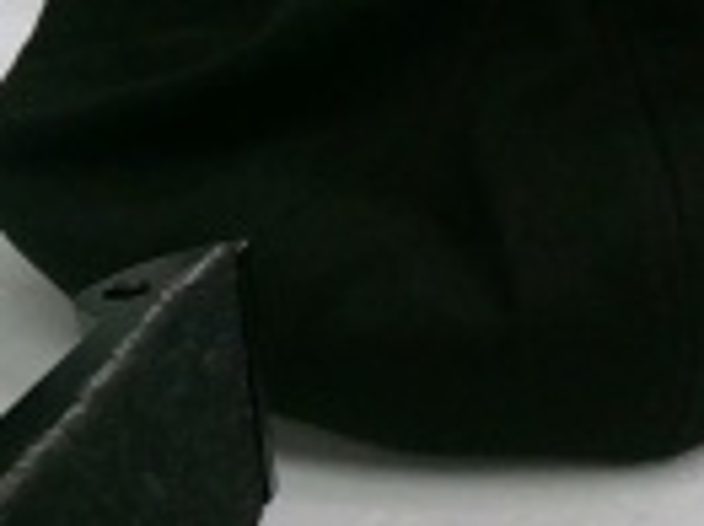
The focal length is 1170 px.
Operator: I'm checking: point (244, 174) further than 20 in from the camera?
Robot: no
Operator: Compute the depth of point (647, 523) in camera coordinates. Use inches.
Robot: 8.5 in
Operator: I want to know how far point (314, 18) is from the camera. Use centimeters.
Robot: 25.0 cm
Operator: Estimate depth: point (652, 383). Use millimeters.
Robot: 220 mm
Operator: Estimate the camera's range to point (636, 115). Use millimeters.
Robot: 232 mm
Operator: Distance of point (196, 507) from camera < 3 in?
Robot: no
